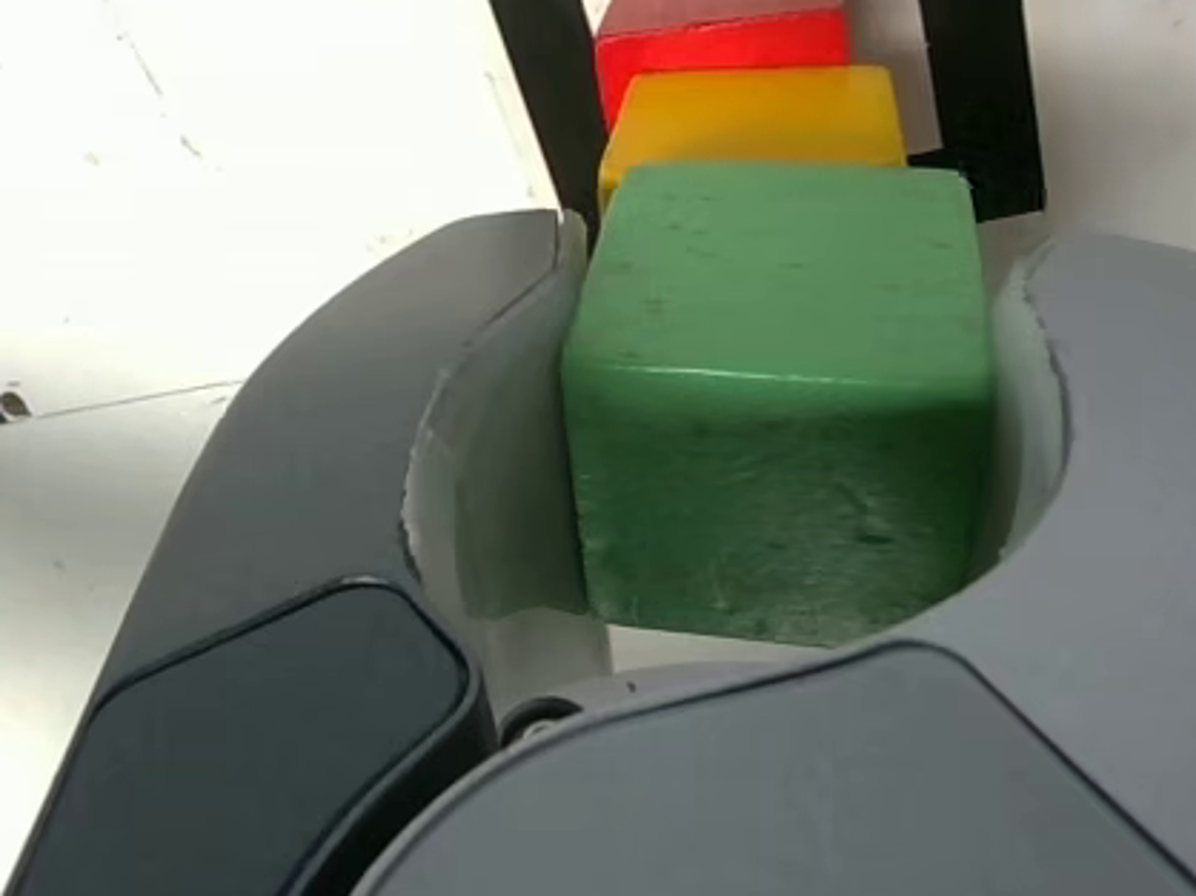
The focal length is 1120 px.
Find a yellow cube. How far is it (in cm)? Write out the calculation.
Location: (742, 113)
Endpoints: (607, 143), (893, 102)
Size in pixels = √((893 - 607)² + (143 - 102)²) = 289 px
True size ≈ 4.3 cm
Depth = focal length · true size / size in pixels = 1120 · 4.3 / 289 = 16.7 cm
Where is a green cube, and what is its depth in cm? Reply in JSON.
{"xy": [779, 347], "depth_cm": 10.6}
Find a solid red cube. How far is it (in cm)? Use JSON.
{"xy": [759, 10], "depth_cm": 17.9}
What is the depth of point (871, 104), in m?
0.164
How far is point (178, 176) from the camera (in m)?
0.253
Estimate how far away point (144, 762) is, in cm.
6.6
